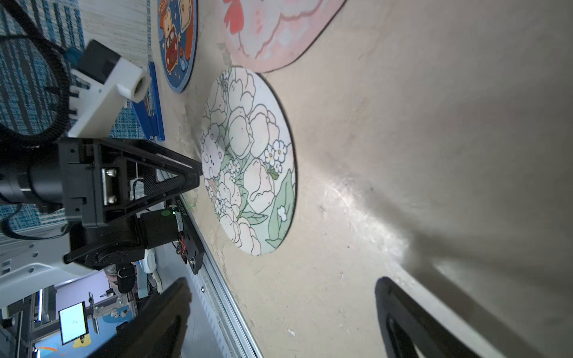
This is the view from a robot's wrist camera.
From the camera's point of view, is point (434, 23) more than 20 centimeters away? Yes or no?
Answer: No
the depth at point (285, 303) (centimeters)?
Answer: Somewhere near 18.7 centimeters.
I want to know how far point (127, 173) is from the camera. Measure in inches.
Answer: 6.9 inches or so.
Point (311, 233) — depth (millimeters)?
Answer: The depth is 151 millimeters.
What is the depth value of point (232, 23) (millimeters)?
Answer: It's about 188 millimeters away.
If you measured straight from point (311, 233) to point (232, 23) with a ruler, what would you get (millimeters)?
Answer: 191 millimeters or so.
